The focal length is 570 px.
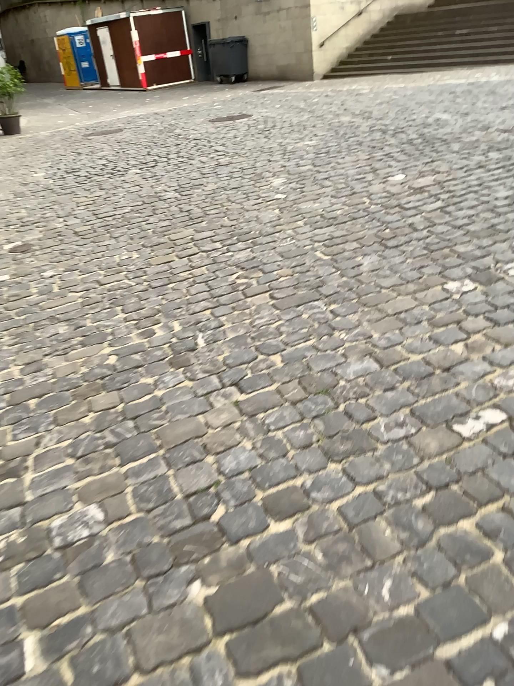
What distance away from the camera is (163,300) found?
3248 millimetres

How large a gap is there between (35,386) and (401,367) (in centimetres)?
164

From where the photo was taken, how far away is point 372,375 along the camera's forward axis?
2.35 metres

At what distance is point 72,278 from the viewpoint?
3.76m

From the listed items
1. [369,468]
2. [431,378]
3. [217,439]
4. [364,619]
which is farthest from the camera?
[431,378]

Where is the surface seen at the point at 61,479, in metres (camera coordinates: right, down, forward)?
(-0.70, 0.49, 2.04)

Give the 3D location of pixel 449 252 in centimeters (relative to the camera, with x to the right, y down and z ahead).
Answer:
(112, -52, 335)

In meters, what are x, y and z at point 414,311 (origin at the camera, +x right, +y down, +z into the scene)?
(0.76, -0.15, 2.78)

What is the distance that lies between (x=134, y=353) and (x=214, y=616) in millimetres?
1499

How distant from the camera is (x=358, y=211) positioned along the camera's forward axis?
4234 mm

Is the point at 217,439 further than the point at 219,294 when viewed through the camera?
No

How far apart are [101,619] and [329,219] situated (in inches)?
127

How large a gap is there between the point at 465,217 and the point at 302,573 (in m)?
2.95

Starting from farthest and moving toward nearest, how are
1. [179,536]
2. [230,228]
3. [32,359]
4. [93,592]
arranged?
[230,228], [32,359], [179,536], [93,592]

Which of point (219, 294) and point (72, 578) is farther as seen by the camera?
point (219, 294)

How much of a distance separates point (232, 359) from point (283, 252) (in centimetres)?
132

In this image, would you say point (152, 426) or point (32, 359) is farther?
point (32, 359)

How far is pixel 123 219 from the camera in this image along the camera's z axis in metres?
4.94

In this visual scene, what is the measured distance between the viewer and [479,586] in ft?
4.83

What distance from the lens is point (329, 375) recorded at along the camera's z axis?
2.39m

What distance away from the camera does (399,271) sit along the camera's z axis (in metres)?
3.21

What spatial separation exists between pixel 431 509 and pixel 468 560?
0.64 feet

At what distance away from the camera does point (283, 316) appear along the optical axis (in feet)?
9.47
